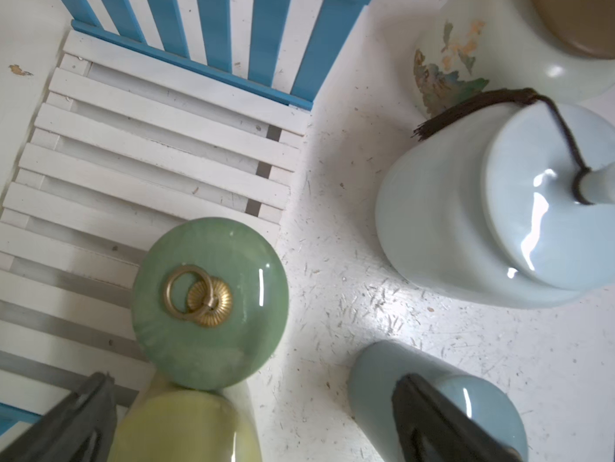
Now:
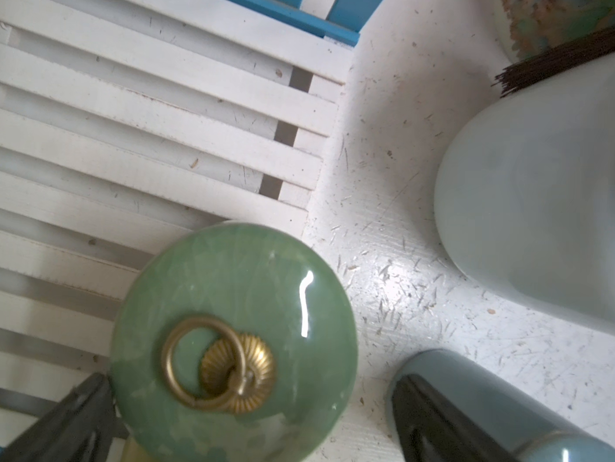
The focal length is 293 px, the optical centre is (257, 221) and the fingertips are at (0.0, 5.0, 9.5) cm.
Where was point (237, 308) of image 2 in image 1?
[209, 262]
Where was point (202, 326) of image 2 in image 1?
[189, 272]
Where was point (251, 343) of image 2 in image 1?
[217, 283]
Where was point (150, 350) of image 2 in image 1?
[157, 287]
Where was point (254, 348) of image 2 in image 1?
[219, 285]
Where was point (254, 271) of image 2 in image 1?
[220, 242]
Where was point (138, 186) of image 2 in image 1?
[153, 206]
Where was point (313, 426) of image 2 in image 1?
[261, 352]
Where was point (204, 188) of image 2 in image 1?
[202, 208]
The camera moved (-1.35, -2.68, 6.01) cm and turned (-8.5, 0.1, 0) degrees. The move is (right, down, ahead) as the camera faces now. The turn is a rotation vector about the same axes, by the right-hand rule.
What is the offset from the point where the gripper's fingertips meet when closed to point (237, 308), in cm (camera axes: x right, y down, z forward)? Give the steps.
Match in image 1: (209, 262)
Lens distortion: small
Without the rotation = (209, 262) rotated by (8.5, -0.1, 0) degrees = (209, 218)
Parallax in y = 218 - 308 = -90 px
Pixels from centre = 218 - 221 = -3 px
Depth = (focal length * move down - pixels from centre * move ahead) / parallax = (293 * (-2.68) - (-3) * 6.01) / (-90) = (-785.24 - (-18.03)) / (-90) = -767.21 / (-90) = 8.5 cm
Right of the camera = (x - centre x) * depth / focal length = (237 - 257) * 8.5 / 293 = -0.6 cm
Down from the camera = (y - centre y) * depth / focal length = (308 - 221) * 8.5 / 293 = 2.5 cm
Offset = (right, down, depth) - fingertips = (-0.6, 2.5, 8.5) - (0.0, 5.0, 9.5) = (-0.6, -2.5, -1.0) cm
Is that point where the fingertips would close? no
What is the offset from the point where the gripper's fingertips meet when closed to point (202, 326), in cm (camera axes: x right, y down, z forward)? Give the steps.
Match in image 1: (189, 272)
Lens distortion: small
Without the rotation = (189, 272) rotated by (8.5, -0.1, 0) degrees = (189, 228)
Parallax in y = 228 - 326 = -98 px
Pixels from centre = 228 - 221 = 7 px
Depth = (focal length * move down - pixels from centre * move ahead) / parallax = (293 * (-2.68) - 7 * 6.01) / (-98) = (-785.24 - 42.07) / (-98) = -827.31 / (-98) = 8.4 cm
Right of the camera ≈ -1.6 cm
Down from the camera ≈ 2.8 cm
Offset = (right, down, depth) - fingertips = (-1.6, 2.8, 8.4) - (0.0, 5.0, 9.5) = (-1.6, -2.2, -1.1) cm
Is that point where the fingertips would close? no
